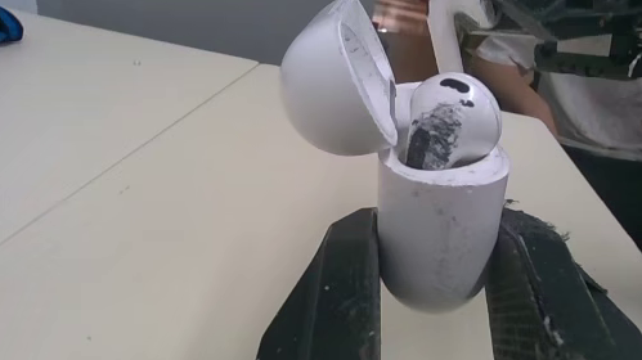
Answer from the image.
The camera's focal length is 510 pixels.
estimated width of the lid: 0.018 m
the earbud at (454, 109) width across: 0.015 m
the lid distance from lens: 0.069 m
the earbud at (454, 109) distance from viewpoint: 0.077 m
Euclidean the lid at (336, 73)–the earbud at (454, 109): 0.019 m
